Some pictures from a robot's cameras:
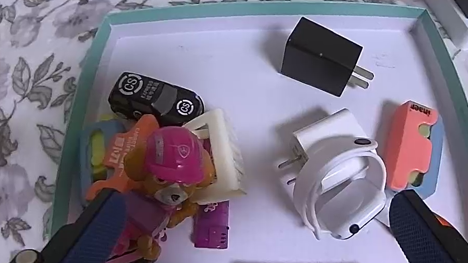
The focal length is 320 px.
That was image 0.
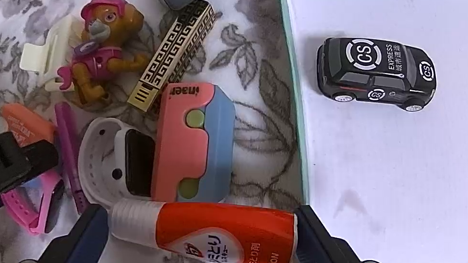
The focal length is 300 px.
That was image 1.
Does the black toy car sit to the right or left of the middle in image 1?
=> right
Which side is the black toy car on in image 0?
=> left
